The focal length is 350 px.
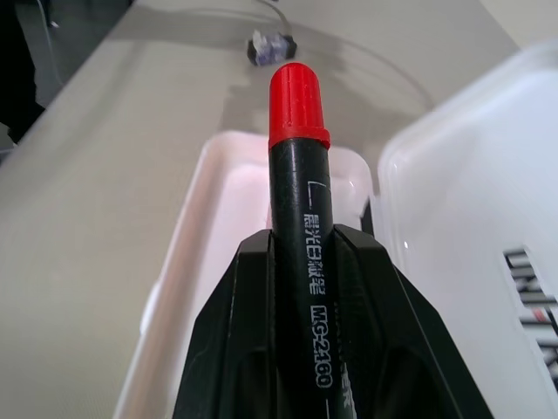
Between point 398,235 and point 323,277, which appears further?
point 398,235

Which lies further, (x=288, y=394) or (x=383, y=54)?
(x=383, y=54)

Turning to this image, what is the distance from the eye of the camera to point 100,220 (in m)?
0.175

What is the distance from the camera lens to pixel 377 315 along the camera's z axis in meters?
0.062

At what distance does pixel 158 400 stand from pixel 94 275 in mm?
63

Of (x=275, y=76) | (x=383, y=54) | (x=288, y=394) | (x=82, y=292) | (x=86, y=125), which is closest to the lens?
(x=288, y=394)

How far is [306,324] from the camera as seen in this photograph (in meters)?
0.080

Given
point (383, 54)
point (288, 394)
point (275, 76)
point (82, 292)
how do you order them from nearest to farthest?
point (288, 394), point (275, 76), point (82, 292), point (383, 54)

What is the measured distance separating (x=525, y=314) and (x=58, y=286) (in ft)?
0.611

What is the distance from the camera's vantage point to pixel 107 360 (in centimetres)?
13.3

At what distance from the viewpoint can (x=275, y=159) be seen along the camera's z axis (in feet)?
0.324

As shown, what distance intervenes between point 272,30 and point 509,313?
29.5 centimetres

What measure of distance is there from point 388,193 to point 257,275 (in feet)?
0.475

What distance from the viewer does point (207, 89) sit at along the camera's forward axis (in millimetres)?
256

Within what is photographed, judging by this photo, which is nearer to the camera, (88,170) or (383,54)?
(88,170)

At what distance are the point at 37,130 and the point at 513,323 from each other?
266 mm

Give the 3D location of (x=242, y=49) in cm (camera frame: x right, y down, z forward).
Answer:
(-2.8, -13.7, 29.5)

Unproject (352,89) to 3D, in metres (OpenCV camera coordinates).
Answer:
(0.062, -0.096, 0.275)

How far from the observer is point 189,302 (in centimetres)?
15.2

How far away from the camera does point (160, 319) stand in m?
0.145

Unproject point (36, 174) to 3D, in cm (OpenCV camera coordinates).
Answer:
(-13.3, -1.9, 19.0)

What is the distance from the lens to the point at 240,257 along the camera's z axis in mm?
75

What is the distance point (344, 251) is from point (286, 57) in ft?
0.819
